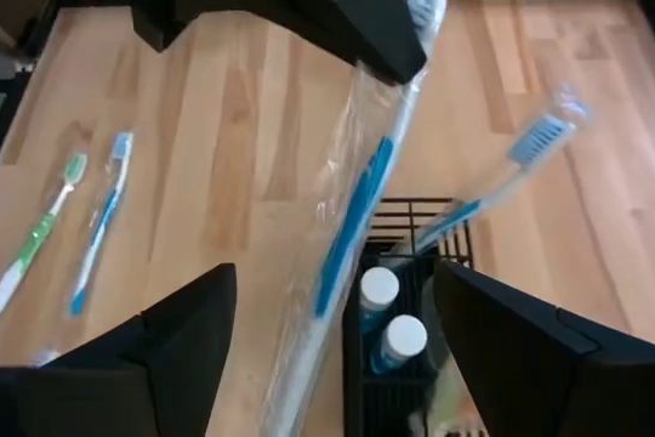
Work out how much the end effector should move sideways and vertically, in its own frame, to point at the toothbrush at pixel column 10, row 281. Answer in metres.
0.273 metres left and 0.122 metres down
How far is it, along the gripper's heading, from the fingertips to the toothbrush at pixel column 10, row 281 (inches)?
8.2 inches
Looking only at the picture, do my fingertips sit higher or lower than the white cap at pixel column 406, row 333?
higher
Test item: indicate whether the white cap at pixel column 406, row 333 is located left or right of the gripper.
right
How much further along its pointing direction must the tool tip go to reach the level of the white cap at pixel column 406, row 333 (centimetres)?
9.3 centimetres
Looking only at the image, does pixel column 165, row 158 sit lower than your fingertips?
no
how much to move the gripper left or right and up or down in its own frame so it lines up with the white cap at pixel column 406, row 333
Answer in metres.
0.047 metres right and 0.087 metres down
